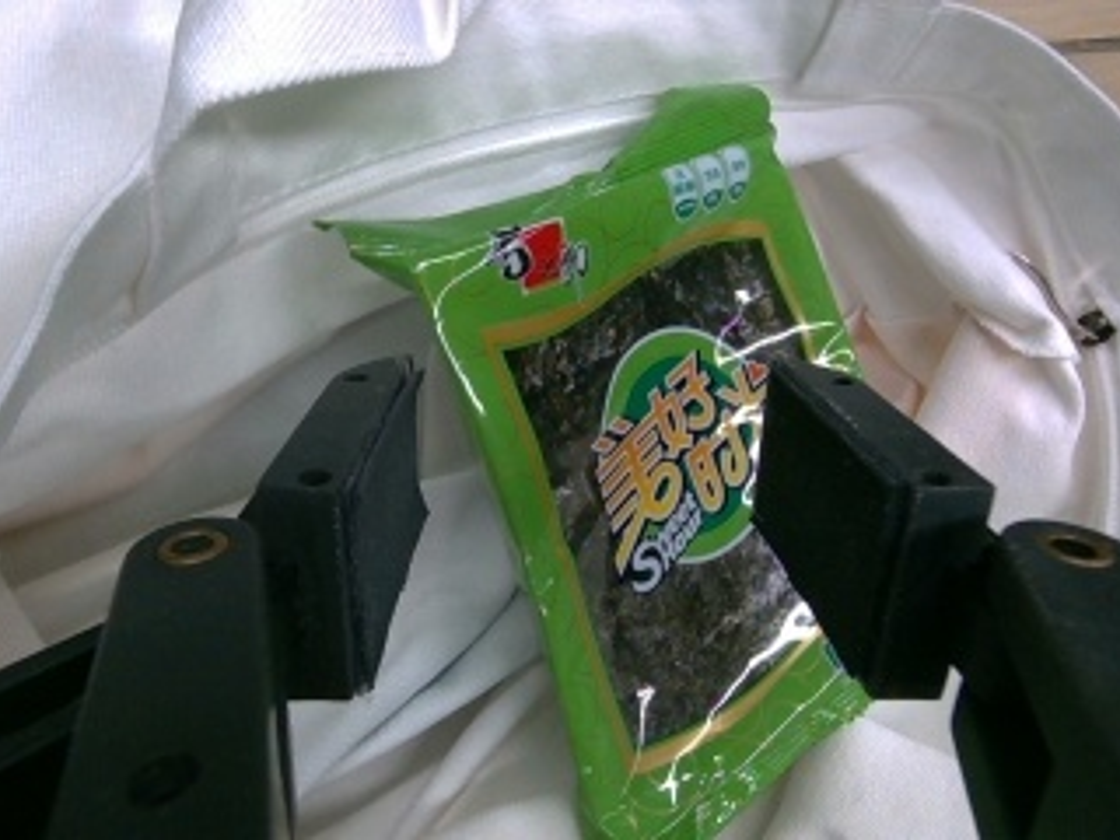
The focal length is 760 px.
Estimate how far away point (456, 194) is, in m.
0.165
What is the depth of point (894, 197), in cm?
20.9
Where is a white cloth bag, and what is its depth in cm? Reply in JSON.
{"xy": [85, 309], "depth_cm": 10.7}
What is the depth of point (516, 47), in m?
0.155
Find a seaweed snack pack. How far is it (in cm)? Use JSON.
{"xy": [621, 288], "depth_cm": 15.2}
